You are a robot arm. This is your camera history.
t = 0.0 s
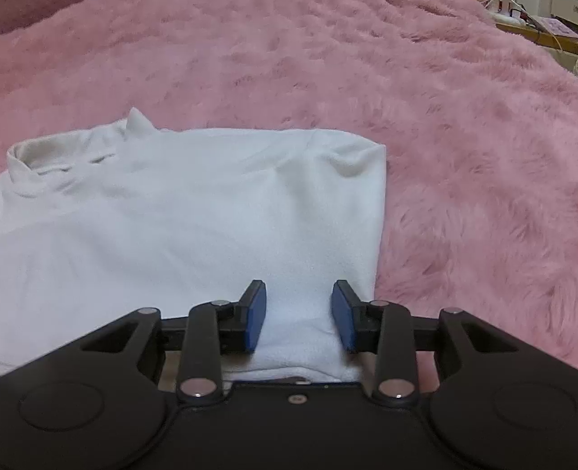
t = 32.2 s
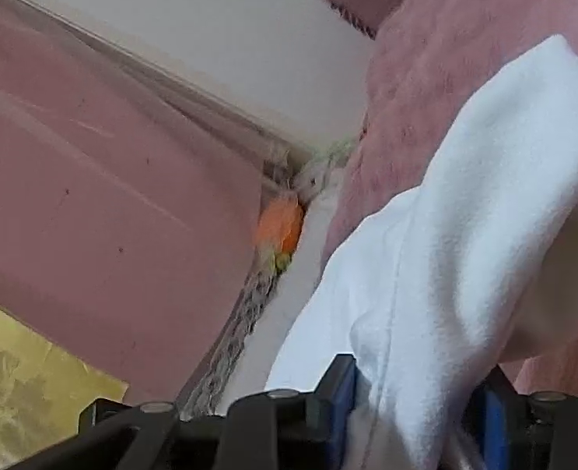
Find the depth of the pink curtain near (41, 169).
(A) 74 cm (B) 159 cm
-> (B) 159 cm
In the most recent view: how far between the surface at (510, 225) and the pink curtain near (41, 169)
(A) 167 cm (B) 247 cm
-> (A) 167 cm
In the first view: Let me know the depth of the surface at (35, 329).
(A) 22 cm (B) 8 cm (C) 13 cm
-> (C) 13 cm
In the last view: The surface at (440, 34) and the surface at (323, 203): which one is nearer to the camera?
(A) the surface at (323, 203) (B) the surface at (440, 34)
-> (B) the surface at (440, 34)
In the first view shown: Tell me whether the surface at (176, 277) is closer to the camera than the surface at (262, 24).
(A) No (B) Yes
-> (B) Yes
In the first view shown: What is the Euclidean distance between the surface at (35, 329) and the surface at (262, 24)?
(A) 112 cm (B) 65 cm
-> (B) 65 cm
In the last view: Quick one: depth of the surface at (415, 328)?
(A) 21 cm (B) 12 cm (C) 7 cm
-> (B) 12 cm
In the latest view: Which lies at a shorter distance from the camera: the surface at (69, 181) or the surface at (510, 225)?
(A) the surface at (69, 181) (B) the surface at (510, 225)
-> (B) the surface at (510, 225)
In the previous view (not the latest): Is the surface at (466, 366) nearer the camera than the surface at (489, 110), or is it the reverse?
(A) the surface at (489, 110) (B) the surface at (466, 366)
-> (B) the surface at (466, 366)
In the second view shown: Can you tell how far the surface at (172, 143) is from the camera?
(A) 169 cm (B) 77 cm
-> (A) 169 cm
